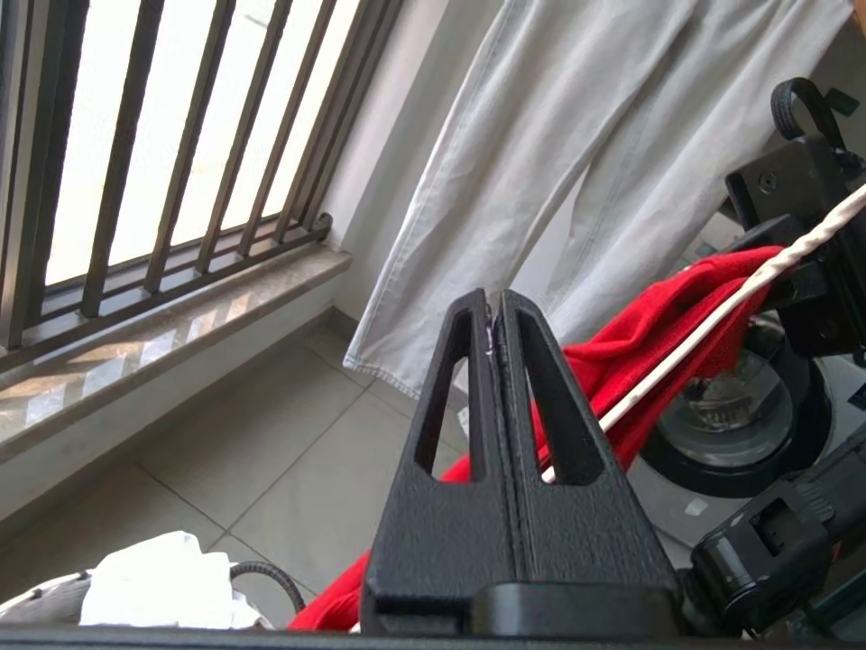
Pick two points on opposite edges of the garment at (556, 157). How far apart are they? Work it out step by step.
Physical size ≈ 37.2 cm
Edges: (459, 93), (686, 243)
Size in pixels = √((686 − 459)² + (243 − 93)²) = 272 px
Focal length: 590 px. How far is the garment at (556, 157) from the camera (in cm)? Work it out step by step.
Depth = focal length × physical size / size in pixels = 590 × 37.2 / 272 = 80.7 cm
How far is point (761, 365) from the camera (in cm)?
148.1
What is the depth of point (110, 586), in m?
0.600
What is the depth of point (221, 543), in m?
1.091
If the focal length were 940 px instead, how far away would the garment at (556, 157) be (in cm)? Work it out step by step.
Depth = focal length × physical size / size in pixels = 940 × 37.2 / 272 = 128.6 cm
